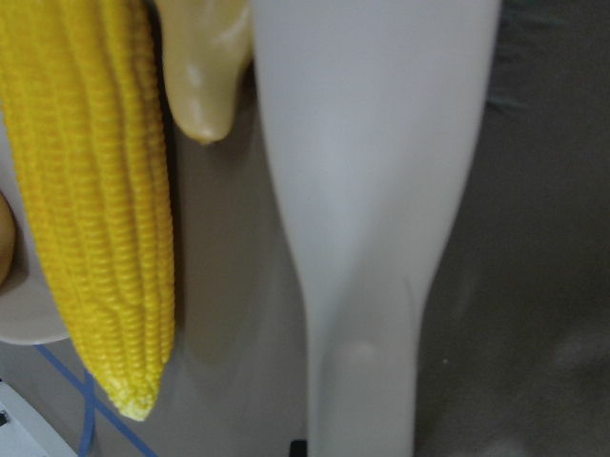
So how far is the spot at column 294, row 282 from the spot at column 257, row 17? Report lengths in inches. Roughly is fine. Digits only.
3
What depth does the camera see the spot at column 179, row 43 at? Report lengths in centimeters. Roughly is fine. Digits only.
11
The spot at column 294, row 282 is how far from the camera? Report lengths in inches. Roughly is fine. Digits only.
6
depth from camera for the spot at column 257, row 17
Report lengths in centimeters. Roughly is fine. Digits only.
10
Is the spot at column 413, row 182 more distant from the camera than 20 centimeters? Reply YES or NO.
NO
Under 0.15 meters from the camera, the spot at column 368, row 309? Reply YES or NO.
YES
